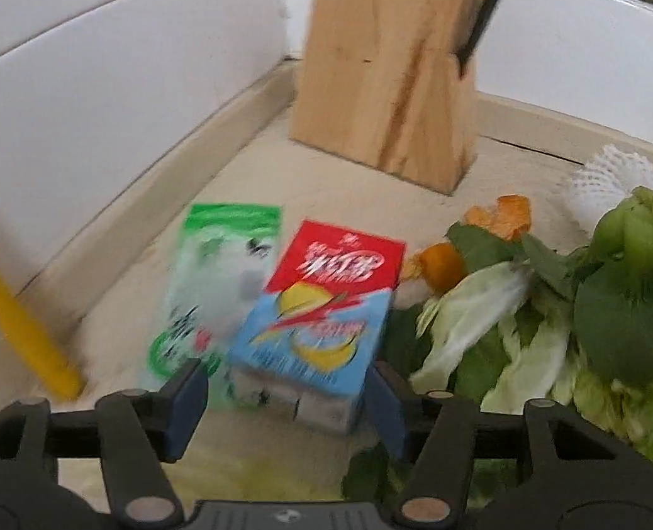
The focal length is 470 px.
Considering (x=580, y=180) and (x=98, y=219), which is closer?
(x=98, y=219)

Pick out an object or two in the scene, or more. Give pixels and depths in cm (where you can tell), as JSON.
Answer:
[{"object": "white foam net", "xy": [611, 178]}, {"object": "green wrapper", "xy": [214, 266], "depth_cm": 30.3}, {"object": "beige counter", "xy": [284, 178], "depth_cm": 38.1}]

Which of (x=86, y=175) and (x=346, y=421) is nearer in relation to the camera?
(x=346, y=421)

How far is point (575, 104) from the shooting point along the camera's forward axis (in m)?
0.387

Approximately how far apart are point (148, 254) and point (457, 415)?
0.275 metres

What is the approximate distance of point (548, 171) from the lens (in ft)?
1.303

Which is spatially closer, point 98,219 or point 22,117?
point 22,117

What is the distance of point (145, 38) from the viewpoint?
0.274 meters

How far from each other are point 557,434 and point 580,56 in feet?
1.312

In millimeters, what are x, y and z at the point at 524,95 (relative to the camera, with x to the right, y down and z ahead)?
(195, -162, 404)

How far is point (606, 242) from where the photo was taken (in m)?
0.184

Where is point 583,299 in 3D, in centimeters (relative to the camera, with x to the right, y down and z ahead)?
(10.8, 1.5, 17.5)

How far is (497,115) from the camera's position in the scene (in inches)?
16.35

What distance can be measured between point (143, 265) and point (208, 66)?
17.2 cm

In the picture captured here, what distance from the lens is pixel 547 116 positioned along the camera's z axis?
0.396 metres

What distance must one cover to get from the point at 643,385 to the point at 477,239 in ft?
0.392

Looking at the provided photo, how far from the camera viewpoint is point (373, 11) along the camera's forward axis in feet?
0.972

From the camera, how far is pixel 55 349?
0.221m
